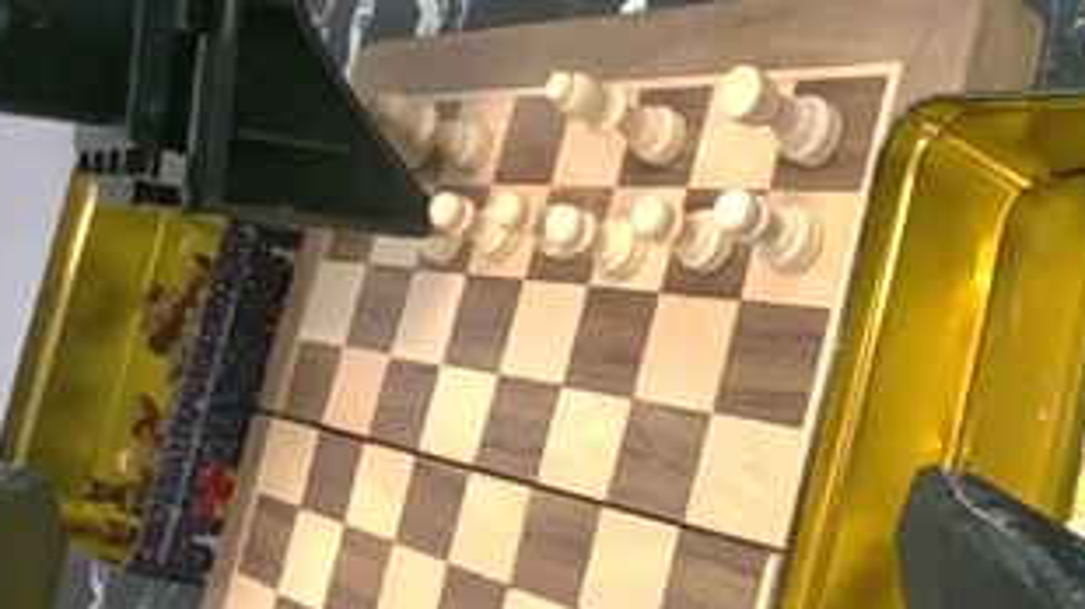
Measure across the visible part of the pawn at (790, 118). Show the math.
True size ≈ 3.4 cm
Edge pixels: (726, 74), (836, 149)
Size in pixels = √((836 - 726)² + (149 - 74)²) = 133 px
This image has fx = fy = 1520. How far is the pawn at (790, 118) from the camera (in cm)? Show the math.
Distance = focal length × true size / size in pixels = 1520 × 3.4 / 133 = 38.9 cm
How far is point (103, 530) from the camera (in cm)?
63.5
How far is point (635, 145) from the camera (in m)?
0.42
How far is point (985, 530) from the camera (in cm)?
12.3
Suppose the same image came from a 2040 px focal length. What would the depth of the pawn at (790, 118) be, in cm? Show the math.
Distance = focal length × true size / size in pixels = 2040 × 3.4 / 133 = 52.2 cm
